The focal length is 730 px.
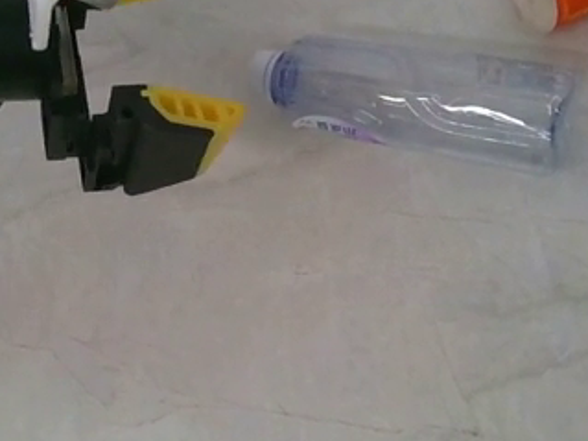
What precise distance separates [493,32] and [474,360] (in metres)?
0.199

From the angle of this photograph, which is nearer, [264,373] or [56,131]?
[56,131]

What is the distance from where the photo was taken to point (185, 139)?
33.0 centimetres

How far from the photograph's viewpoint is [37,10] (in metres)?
0.304

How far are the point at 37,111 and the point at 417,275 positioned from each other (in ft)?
1.065

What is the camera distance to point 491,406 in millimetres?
367

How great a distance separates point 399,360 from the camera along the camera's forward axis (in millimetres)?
389

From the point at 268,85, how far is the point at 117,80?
15.7 cm

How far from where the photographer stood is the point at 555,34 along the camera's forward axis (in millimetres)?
439

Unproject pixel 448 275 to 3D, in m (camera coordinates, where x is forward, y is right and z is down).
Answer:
(0.399, 0.081, 0.029)

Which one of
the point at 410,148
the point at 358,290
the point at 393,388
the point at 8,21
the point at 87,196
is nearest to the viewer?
the point at 8,21

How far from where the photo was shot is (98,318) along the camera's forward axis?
1.490ft

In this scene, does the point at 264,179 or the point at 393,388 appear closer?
the point at 393,388

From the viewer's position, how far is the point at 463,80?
16.68 inches

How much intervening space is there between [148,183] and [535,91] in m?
0.215

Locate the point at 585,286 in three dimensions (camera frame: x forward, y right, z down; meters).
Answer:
(0.377, 0.141, 0.033)

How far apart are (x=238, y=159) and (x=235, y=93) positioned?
5.3cm

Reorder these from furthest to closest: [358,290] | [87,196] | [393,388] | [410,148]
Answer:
[87,196] → [410,148] → [358,290] → [393,388]

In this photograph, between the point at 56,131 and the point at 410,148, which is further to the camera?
the point at 410,148

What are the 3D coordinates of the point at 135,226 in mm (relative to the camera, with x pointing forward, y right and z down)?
(475, -106, 4)

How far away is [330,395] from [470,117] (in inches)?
6.82

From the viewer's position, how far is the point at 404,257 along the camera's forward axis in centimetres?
41.1

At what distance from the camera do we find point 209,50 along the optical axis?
20.38 inches
